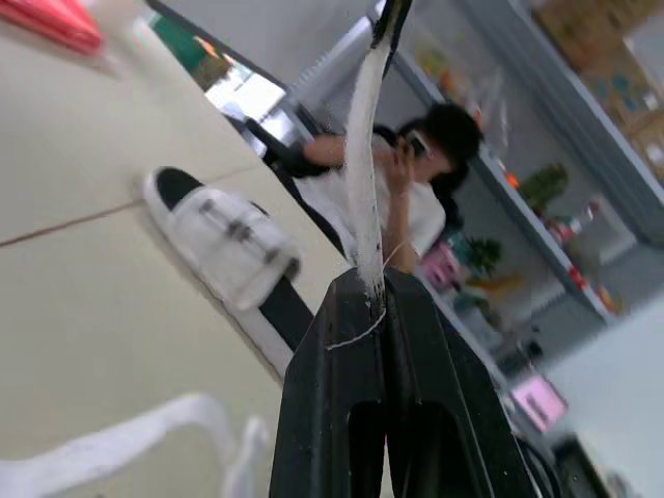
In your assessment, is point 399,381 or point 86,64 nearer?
point 399,381

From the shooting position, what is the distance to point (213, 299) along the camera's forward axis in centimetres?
35.0

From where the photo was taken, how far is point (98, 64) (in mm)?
434

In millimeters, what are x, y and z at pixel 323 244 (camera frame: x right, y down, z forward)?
(-17, -5, 697)

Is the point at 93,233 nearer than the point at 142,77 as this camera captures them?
Yes

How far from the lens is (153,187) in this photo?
1.191ft

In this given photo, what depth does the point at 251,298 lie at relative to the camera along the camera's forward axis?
349 millimetres

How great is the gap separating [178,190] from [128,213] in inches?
2.08

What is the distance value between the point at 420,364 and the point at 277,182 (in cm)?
67.0

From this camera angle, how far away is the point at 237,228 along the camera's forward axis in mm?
348

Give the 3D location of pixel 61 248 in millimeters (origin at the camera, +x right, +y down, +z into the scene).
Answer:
(-170, 1, 252)

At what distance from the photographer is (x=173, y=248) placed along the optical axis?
1.144 ft

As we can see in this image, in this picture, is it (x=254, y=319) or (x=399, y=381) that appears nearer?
(x=399, y=381)

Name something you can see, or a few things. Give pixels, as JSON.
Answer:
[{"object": "white strap", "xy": [362, 177]}]

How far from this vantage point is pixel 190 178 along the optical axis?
0.389 metres

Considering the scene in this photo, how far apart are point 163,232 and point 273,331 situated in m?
0.127

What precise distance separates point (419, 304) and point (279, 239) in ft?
0.953

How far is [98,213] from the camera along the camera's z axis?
0.978 feet
